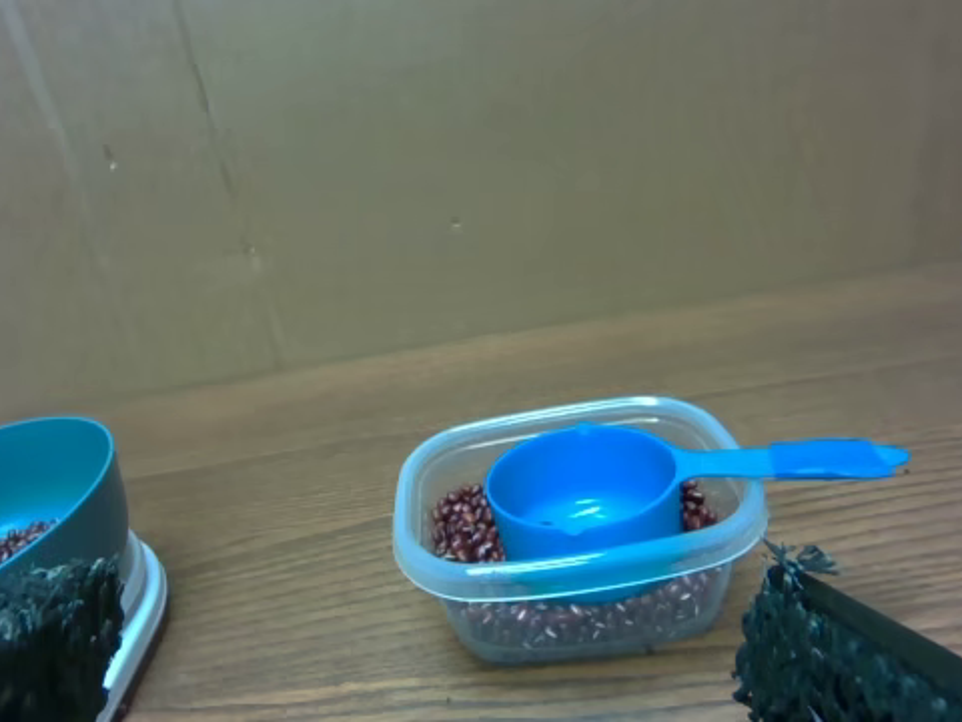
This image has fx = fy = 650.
- right shift needed to reach the bowl at (21, 474)?
- No.
- to reach the scoop do the jaws go right?
- Yes.
- How far away does the bowl at (21, 474) sit from the point where this was shot? Measure in m. Roughly is fine.
- ~0.39 meters.
